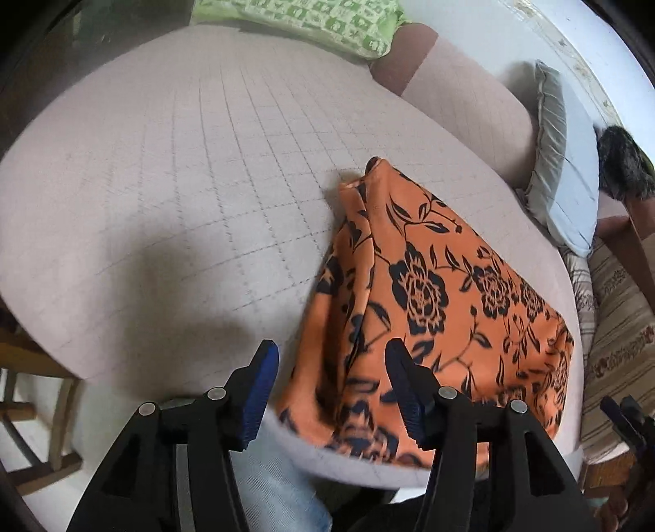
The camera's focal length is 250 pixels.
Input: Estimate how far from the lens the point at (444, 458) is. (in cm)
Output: 4.9 centimeters
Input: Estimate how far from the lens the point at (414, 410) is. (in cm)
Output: 7.1 centimeters
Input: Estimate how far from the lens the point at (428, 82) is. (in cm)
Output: 39.6 centimeters
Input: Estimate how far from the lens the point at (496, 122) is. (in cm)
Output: 41.2 centimeters
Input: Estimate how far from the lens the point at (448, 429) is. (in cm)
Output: 5.6 centimeters
